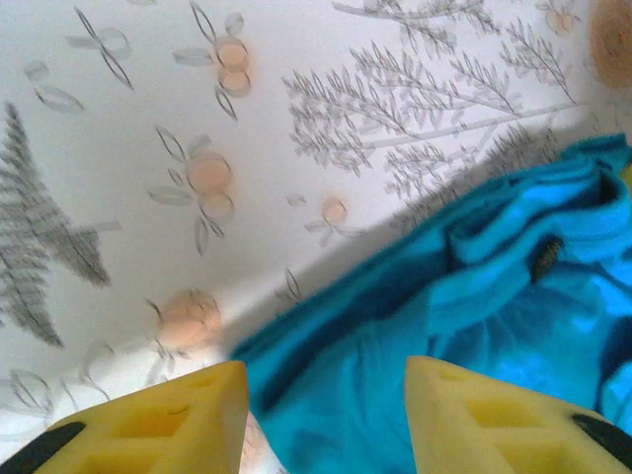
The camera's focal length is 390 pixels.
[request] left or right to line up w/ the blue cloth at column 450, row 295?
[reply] Right.
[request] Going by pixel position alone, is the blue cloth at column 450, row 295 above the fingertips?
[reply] Yes.
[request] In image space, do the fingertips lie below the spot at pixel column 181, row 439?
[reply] No.
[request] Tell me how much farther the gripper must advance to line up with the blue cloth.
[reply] 40 mm.
